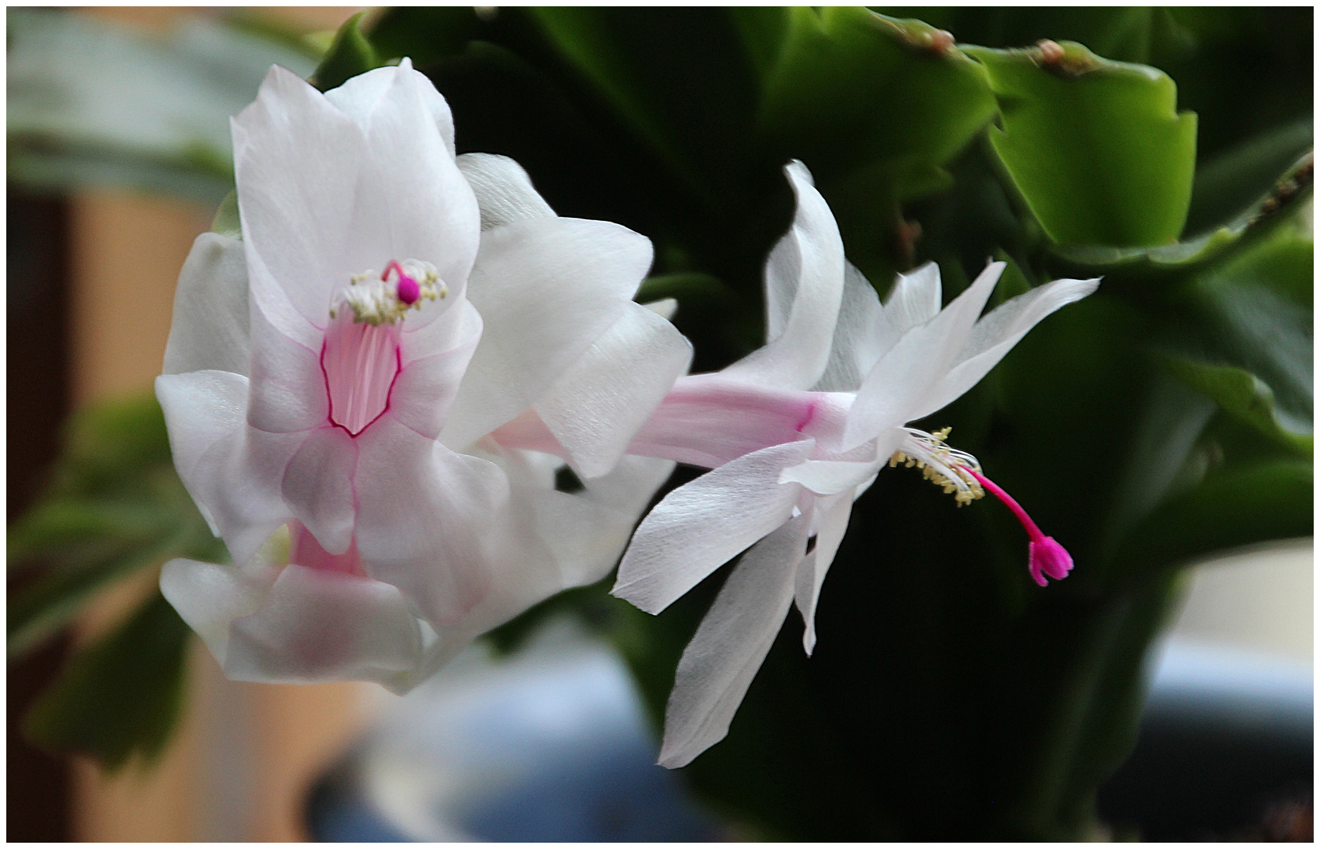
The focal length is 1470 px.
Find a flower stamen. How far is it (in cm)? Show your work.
Position in the image: (976, 487)
Edge pixels: (904, 428), (1071, 571)
Apparent span = √((1071 − 904)² + (571 − 428)²) = 220 px
Real span ≈ 2.4 cm
Distance from the camera = focal length × real span / apparent span = 1470 × 2.4 / 220 = 16.0 cm
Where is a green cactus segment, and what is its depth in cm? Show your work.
Position in the image: (1092, 145)
Edge pixels: (970, 48), (1182, 230)
Apparent span = √((1182 − 970)² + (230 − 48)²) = 279 px
Real span ≈ 3.6 cm
Distance from the camera = focal length × real span / apparent span = 1470 × 3.6 / 279 = 19.0 cm
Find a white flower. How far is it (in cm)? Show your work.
Position in the image: (395, 387)
Edge pixels: (374, 678), (421, 75)
Apparent span = √((421 − 374)² + (678 − 75)²) = 605 px
Real span ≈ 5.7 cm
Distance from the camera = focal length × real span / apparent span = 1470 × 5.7 / 605 = 13.8 cm
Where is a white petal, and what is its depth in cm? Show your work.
Position in the image: (297, 190)
Edge pixels: (281, 69), (313, 322)
Apparent span = √((313 − 281)² + (322 − 69)²) = 255 px
Real span ≈ 2.3 cm
Distance from the camera = focal length × real span / apparent span = 1470 × 2.3 / 255 = 13.3 cm
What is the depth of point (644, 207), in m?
0.228
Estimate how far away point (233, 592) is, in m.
0.148
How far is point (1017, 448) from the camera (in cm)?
23.3
